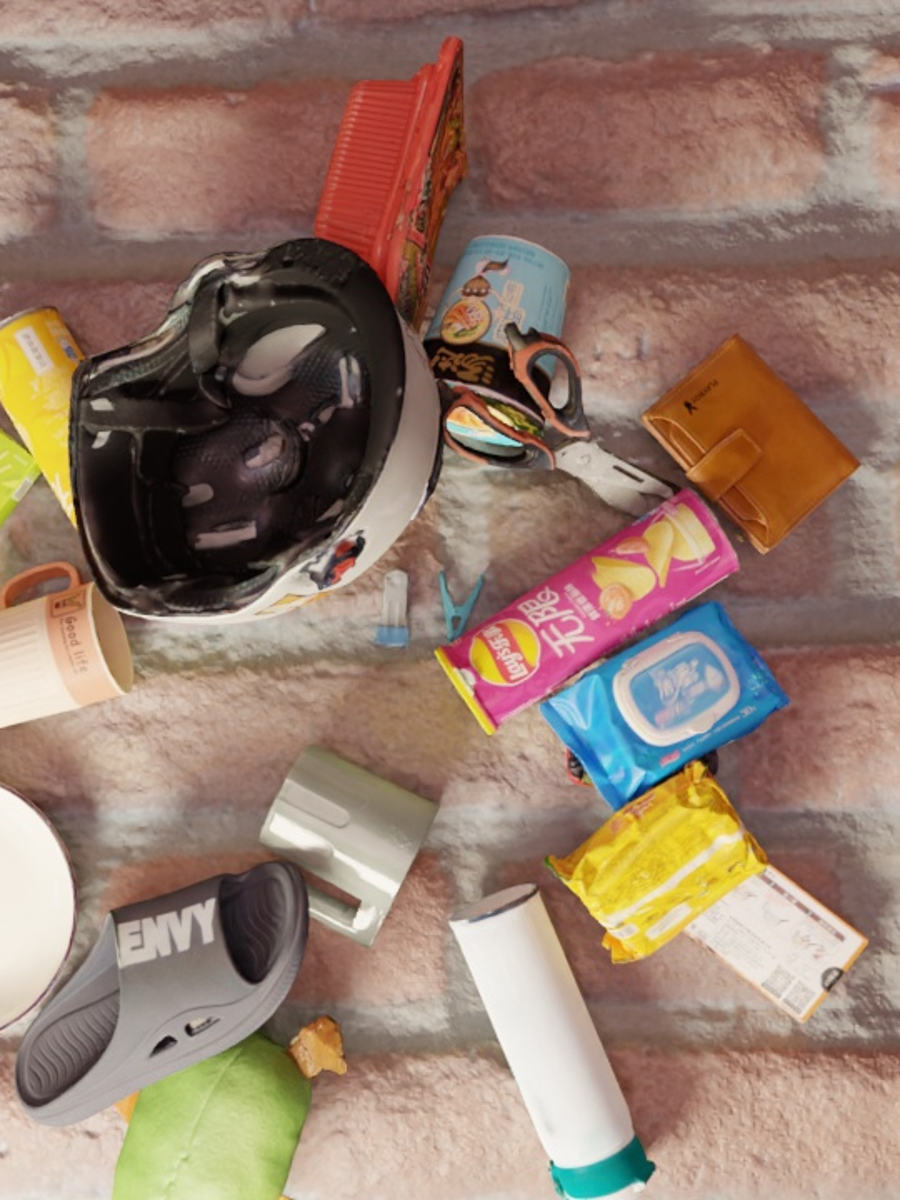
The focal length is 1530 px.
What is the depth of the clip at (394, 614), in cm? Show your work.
Edges: (403, 570), (390, 648)
Actual span across the line of sight ≈ 5.7 cm
Apparent span = sqrt((403 - 390)^2 + (648 - 570)^2) = 79 px
Depth = focal length * actual span / apparent span = 1530 * 5.7 / 79 = 110.4 cm
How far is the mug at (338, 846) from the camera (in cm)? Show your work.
Edges: (387, 780), (317, 922)
Actual span across the line of sight ≈ 11.1 cm
Apparent span = sqrt((387 - 317)^2 + (922 - 780)^2) = 158 px
Depth = focal length * actual span / apparent span = 1530 * 11.1 / 158 = 107.5 cm
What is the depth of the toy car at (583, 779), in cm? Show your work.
Edges: (563, 768), (719, 768)
Actual span across the line of sight ≈ 10.9 cm
Apparent span = 719 - 563 = 156 px
Depth = focal length * actual span / apparent span = 1530 * 10.9 / 156 = 106.9 cm
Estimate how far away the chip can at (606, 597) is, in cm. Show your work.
Edges: (459, 694), (718, 522)
Actual span across the line of sight ≈ 21.7 cm
Apparent span = sqrt((718 - 459)^2 + (694 - 522)^2) = 311 px
Depth = focal length * actual span / apparent span = 1530 * 21.7 / 311 = 106.8 cm
